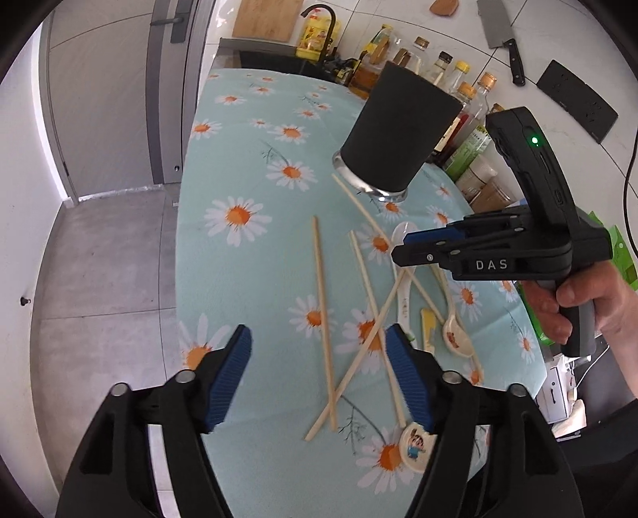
**Question:** Can you tell me which is farther away, the spot at pixel 242,269 or the spot at pixel 148,171? Reply in plain English.
**Answer:** Probably the spot at pixel 148,171.

**Question:** Can you tell me which is farther away, the spot at pixel 156,162 or the spot at pixel 345,293? Reply in plain English.
**Answer:** Probably the spot at pixel 156,162.

**Question:** Can you tell me which is farther away, the spot at pixel 429,341 or the spot at pixel 463,291? Reply in plain English.
**Answer:** Probably the spot at pixel 463,291.

**Question:** What is the depth value of the spot at pixel 306,189? Give it in millimetres. Reply in plain English.
**Answer:** The spot at pixel 306,189 sits about 271 mm away.

**Question:** From the spot at pixel 429,341, how far is the spot at pixel 156,162? Give it in millimetres. Reply in plain English.
**Answer:** It comes to 1508 mm.

